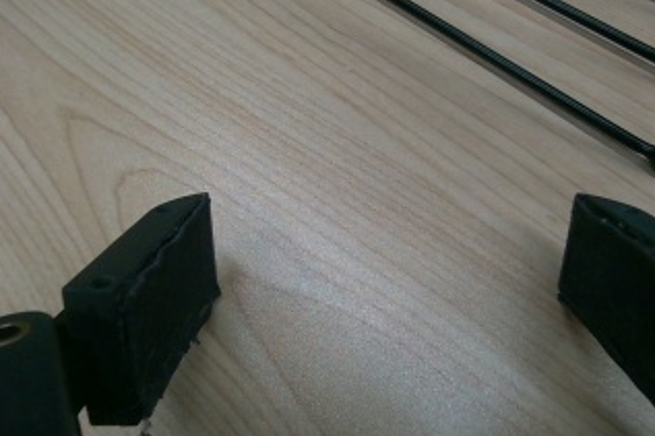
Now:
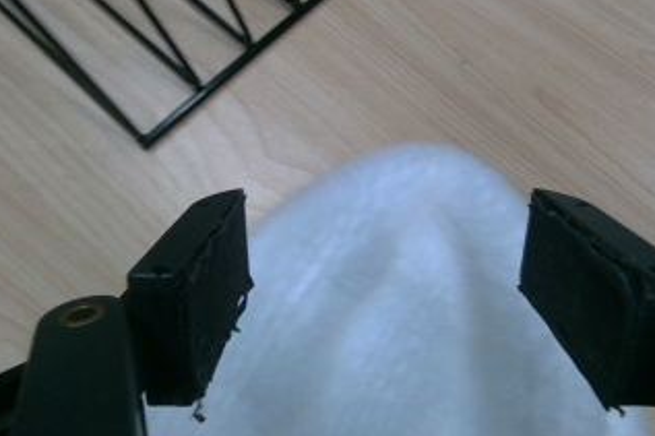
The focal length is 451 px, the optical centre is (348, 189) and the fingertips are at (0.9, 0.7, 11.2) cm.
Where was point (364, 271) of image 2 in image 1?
out of view
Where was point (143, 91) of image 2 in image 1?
[616, 95]
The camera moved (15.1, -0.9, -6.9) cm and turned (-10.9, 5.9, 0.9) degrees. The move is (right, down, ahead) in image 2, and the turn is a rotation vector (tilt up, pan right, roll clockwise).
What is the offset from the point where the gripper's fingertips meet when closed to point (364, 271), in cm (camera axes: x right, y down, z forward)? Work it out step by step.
Same point in image 1: out of view, so can't triangulate
Estimated depth: about 17.7 cm
Right of the camera = (x - centre x) * depth / focal length = (364 - 348) * 17.7 / 451 = 0.6 cm
Down from the camera = (y - centre y) * depth / focal length = (271 - 189) * 17.7 / 451 = 3.2 cm
From the fingertips = (right, down, depth) - fingertips = (0.6, 3.2, 17.7) - (0.9, 0.7, 11.2) = (-0.3, 2.5, 6.5) cm
Is that point where the fingertips would close? no
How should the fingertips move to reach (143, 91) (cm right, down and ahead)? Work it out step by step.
Same point in image 1: (616, 95)
Lens distortion: small
With the camera's turn undone = (616, 95) rotated by (10.9, -5.9, -0.9) degrees = (568, 5)
Parallax in x = 568 - 143 = 425 px
Pixels from centre = 568 - 348 = 220 px
Depth = (focal length * move right - pixels from centre * move ahead) / parallax = (451 * 15.1 - 220 * (-6.9)) / 425 = (6810.1 - (-1518)) / 425 = 8328.1 / 425 = 19.6 cm
Right of the camera = (x - centre x) * depth / focal length = (143 - 348) * 19.6 / 451 = -8.9 cm
Down from the camera = (y - centre y) * depth / focal length = (91 - 189) * 19.6 / 451 = -4.3 cm
From the fingertips = (right, down, depth) - fingertips = (-8.9, -4.3, 19.6) - (0.9, 0.7, 11.2) = (-9.8, -5.0, 8.4) cm
Is that point where the fingertips would close? no
